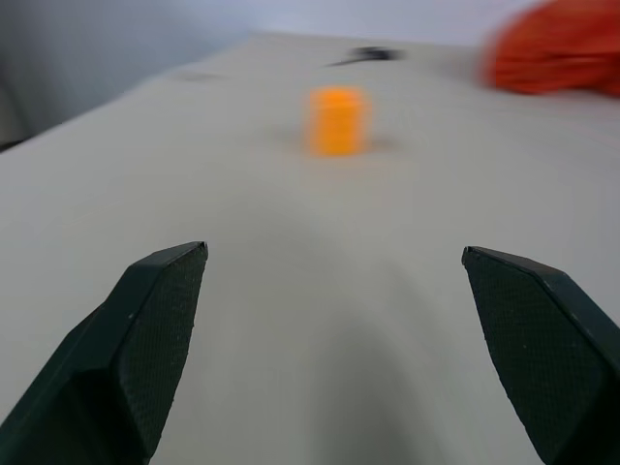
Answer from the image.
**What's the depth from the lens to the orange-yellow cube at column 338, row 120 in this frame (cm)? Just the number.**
25.4

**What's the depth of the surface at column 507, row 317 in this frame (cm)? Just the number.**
8.1

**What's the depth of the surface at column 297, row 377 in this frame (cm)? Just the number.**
11.9

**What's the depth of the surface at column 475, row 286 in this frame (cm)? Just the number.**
9.9

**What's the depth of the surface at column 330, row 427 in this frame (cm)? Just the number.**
10.8

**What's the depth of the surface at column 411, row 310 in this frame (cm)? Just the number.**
14.1

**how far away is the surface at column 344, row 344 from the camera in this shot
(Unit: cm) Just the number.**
13.0

